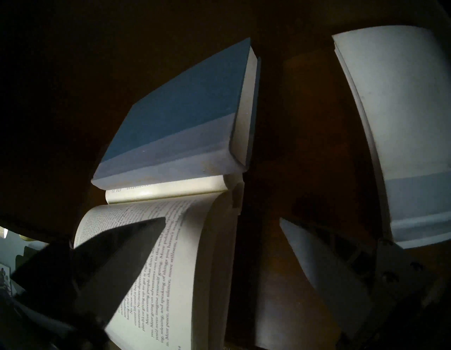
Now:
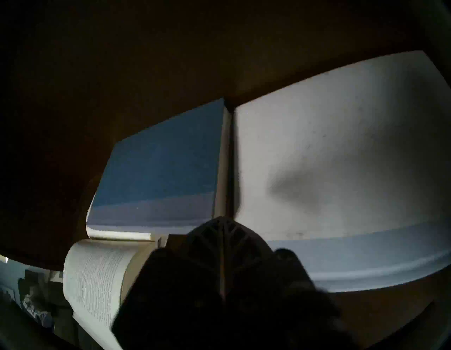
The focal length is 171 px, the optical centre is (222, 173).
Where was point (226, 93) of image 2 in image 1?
[324, 16]
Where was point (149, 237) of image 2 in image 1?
[210, 186]
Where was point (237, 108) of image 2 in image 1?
[334, 36]
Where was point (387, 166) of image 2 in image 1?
out of view
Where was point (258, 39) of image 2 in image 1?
out of view
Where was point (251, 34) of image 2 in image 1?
out of view
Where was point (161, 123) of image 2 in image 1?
[227, 50]
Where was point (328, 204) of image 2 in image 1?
out of view
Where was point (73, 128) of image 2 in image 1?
[105, 58]
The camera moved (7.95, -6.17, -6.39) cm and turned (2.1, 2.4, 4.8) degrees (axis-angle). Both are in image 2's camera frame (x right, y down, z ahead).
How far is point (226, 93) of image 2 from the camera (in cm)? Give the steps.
Match in image 1: (324, 16)
Lens distortion: too large to triangulate
Depth by eye ≈ 21.0 cm
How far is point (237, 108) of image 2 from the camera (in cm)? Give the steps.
Match in image 1: (334, 36)
Lens distortion: too large to triangulate
Depth by eye ≈ 21.4 cm
